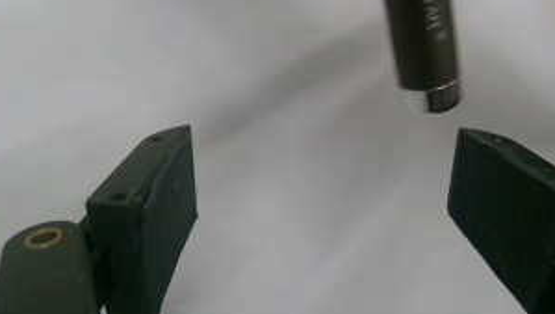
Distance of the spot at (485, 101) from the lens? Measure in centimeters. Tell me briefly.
Looking through the camera, the spot at (485, 101) is about 27.3 cm away.
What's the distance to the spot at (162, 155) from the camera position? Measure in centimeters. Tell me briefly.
The distance between the lens and the spot at (162, 155) is 8.2 cm.
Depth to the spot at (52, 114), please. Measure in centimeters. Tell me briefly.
From the viewpoint of this photo, the spot at (52, 114) is 15.0 cm away.
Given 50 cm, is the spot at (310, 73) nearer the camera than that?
Yep
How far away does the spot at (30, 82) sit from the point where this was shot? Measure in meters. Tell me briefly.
Along the camera's viewing axis, the spot at (30, 82) is 0.152 m out.
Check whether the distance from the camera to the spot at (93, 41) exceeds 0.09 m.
Yep
